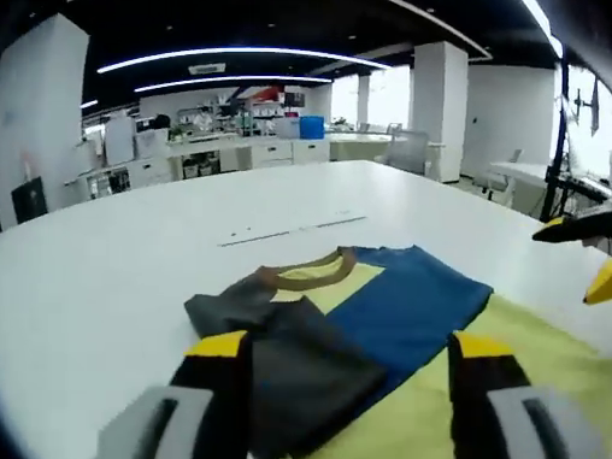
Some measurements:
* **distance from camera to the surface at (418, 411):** 5.7 inches
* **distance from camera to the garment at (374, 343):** 8.6 inches
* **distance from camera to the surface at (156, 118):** 191.9 inches
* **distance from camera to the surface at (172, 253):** 15.6 inches
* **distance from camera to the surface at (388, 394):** 6.5 inches
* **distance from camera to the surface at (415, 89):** 142.3 inches
